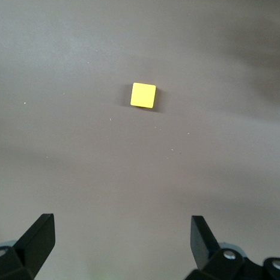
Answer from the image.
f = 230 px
Aligning the claw with the block @ (143, 95) in the tool frame takes 21 mm to the right and 110 mm up.
To be level with the block @ (143, 95), the gripper must still advance 363 mm.
